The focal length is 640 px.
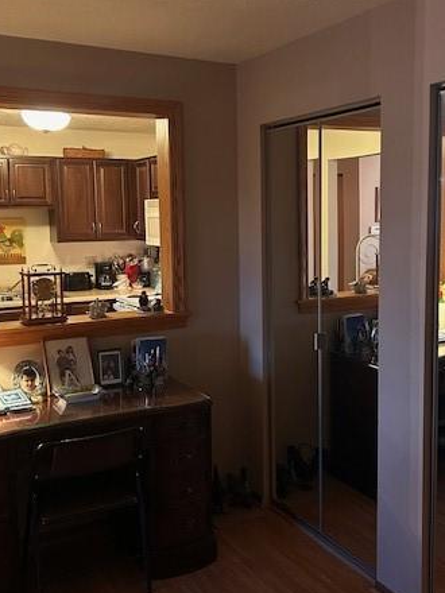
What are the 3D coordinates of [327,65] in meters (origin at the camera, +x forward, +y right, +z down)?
(2.95, 0.49, -1.08)

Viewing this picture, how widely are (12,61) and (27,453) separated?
6.03 ft

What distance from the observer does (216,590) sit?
297 centimetres

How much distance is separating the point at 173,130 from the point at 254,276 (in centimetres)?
92

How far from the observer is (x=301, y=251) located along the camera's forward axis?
3.40 meters

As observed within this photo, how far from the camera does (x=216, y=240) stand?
3.70 metres

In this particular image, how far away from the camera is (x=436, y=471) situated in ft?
8.55

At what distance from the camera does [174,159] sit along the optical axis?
3497 mm

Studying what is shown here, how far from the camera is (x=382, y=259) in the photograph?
2.73m

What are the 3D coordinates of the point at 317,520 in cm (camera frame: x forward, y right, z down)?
(344, 51, 120)

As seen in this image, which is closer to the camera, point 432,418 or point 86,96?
point 432,418

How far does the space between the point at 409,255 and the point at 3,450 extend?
6.07 ft

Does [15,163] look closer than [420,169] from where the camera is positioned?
No

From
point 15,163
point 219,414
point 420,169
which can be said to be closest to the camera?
point 420,169

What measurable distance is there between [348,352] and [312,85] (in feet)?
4.36

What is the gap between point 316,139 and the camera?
3212mm

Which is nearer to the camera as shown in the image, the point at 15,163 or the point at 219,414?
the point at 219,414

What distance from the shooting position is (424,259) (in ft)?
8.21

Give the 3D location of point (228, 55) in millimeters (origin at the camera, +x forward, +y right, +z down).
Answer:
(3420, 33, -1299)

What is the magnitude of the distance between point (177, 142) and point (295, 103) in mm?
701

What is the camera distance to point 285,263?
349cm

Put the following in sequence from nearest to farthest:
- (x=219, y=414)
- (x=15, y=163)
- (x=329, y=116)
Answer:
(x=329, y=116), (x=219, y=414), (x=15, y=163)

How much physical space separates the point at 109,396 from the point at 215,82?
5.96 ft
